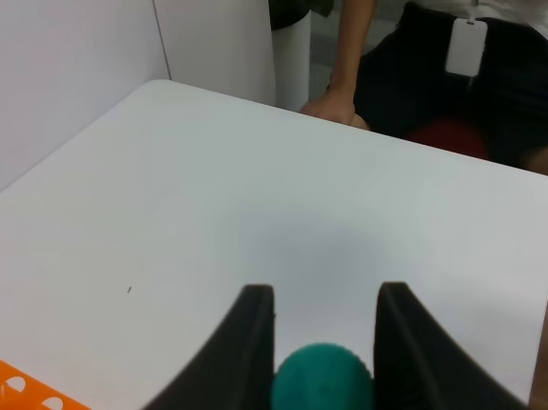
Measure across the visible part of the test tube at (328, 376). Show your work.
True span ≈ 1.9 cm
Opposite edges: (275, 376), (370, 376)
Apparent span = 370 − 275 = 95 px
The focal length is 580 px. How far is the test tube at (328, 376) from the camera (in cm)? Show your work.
Distance = focal length × true span / apparent span = 580 × 1.9 / 95 = 11.6 cm
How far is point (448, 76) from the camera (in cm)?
108.0
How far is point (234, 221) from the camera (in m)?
0.61
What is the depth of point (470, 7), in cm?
104.1
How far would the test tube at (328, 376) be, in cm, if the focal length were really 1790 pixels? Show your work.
Distance = focal length × true span / apparent span = 1790 × 1.9 / 95 = 35.8 cm
